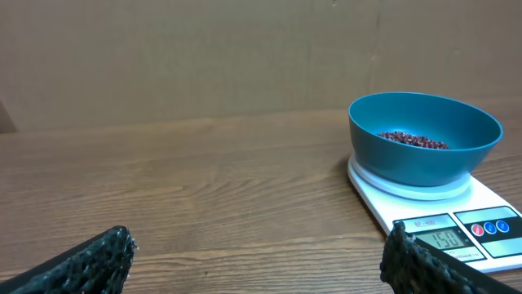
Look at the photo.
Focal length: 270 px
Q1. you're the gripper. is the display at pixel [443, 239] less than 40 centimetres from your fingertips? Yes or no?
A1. yes

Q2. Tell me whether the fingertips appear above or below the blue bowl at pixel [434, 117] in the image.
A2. below

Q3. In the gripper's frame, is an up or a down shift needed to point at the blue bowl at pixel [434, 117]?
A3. down

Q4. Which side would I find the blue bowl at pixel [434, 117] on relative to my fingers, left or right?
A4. right

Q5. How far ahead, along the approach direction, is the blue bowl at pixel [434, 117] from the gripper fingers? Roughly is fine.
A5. 29 centimetres

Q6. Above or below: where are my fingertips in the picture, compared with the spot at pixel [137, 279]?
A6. above

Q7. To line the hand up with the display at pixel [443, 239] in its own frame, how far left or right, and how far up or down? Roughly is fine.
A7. 19 centimetres to the right; 13 centimetres down

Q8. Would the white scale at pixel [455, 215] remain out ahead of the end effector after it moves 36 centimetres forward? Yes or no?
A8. no

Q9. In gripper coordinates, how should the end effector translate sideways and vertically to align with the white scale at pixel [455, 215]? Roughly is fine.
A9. 22 centimetres to the right; 12 centimetres down

